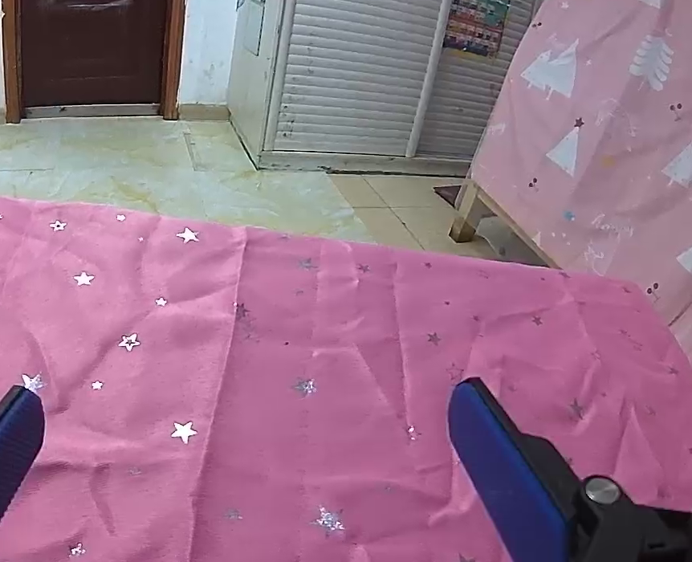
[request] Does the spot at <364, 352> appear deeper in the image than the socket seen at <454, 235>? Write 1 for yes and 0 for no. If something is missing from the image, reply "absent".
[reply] absent
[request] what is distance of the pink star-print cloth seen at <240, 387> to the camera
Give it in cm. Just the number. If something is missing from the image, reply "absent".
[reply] 22.3
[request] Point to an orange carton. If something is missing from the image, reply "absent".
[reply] absent
